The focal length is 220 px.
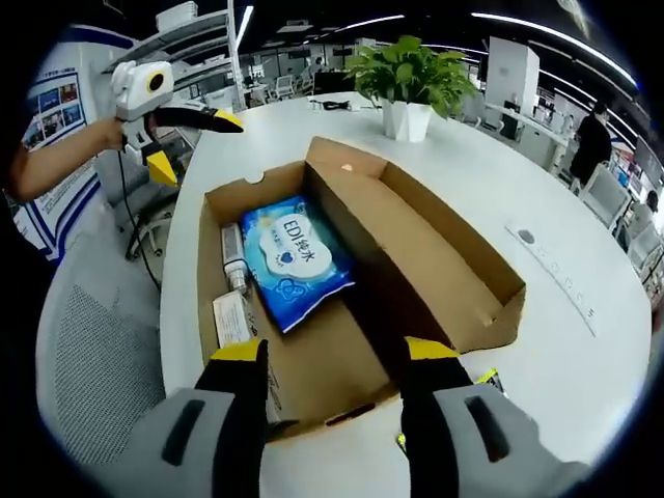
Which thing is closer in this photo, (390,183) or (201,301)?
(201,301)

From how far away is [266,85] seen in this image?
4.228 m

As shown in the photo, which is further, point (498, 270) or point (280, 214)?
point (280, 214)

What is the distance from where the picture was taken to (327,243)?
0.264 m

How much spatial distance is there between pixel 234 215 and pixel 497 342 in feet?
1.107

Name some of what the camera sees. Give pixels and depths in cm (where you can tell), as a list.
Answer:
- small tube (233,259): 25.1 cm
- paper slip (230,316): 16.3 cm
- blue wipes pack (296,259): 24.8 cm
- cardboard shoe box (363,259): 21.2 cm
- white table (540,311)

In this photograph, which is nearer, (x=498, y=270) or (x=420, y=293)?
(x=420, y=293)

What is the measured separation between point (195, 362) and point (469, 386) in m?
0.261

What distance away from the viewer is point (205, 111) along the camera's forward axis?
20.9 cm

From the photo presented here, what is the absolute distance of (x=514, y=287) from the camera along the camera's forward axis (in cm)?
18.7

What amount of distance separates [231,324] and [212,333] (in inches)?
0.76

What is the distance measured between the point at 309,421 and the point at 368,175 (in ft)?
1.203

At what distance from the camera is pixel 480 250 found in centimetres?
23.1

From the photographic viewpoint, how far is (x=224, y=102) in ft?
5.402

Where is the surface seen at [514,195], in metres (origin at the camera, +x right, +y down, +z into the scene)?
(0.434, -0.120, 0.382)

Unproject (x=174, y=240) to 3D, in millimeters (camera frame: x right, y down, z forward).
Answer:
(-300, -10, 336)

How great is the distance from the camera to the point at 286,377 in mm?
182

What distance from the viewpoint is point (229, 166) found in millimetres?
533
